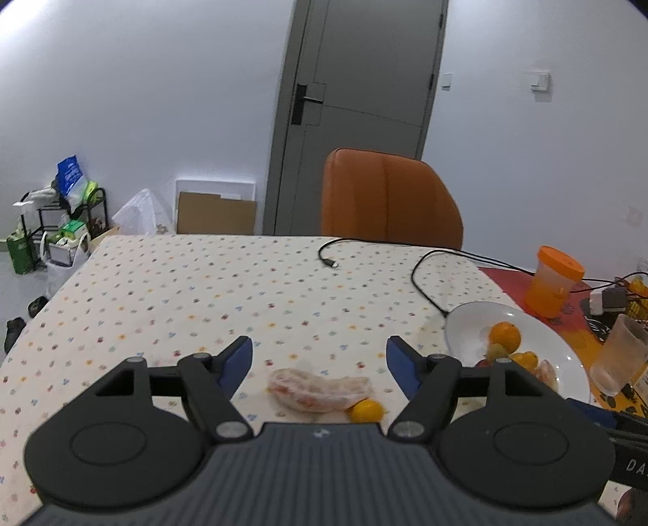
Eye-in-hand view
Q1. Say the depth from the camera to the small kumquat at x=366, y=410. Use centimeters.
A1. 22.0 cm

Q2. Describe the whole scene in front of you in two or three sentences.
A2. A table with a patterned cream cloth holds a white plate of fruit, with a pale pink peeled fruit piece and a small orange fruit lying on the cloth nearby. A container with an orange lid, a clear cup and some black cables are also on the table. Behind it are a brown chair, a grey door, white walls and a small black rack with items on it.

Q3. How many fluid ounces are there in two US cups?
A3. There are 16 US fluid ounces in two US cups.

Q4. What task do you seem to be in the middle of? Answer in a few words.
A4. Moving fruit on a table

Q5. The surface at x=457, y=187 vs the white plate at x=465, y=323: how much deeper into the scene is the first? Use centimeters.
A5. 104.2 cm

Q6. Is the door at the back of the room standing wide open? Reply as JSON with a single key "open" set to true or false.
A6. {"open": false}

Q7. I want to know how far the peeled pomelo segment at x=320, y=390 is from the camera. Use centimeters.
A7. 23.1 cm

